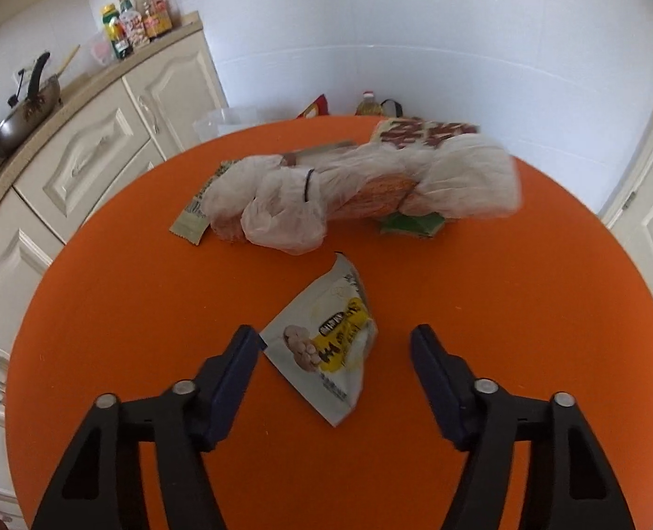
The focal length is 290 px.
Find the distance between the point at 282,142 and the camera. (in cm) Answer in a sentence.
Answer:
The camera is separated from the point at 282,142 by 21.9 centimeters.
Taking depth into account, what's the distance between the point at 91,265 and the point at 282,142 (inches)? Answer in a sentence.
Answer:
Between the point at 91,265 and the point at 282,142, the distance is 7.6 inches.
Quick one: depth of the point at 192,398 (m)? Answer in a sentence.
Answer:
The distance between the lens and the point at 192,398 is 0.072 meters.
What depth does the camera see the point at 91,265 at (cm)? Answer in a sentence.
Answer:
The camera is separated from the point at 91,265 by 18.2 centimeters.
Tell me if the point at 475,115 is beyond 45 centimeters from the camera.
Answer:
yep
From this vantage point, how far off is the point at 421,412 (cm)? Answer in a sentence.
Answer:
From the viewpoint of this photo, the point at 421,412 is 10.6 centimeters away.
